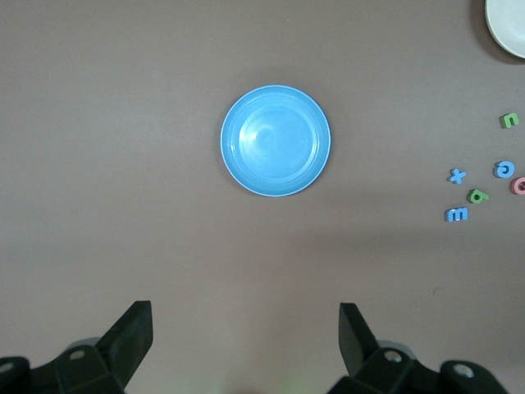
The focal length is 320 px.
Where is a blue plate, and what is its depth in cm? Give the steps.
Pixel: (276, 139)
Endpoints: (275, 85), (275, 196)
Apparent size = 196 - 85 = 111 px
Real size ~ 19.9 cm
Depth = focal length * real size / apparent size = 320 * 19.9 / 111 = 57.4 cm
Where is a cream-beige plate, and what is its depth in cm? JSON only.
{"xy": [509, 25], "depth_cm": 56.1}
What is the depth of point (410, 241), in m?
0.626
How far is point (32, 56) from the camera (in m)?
0.585
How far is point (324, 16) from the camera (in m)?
0.567
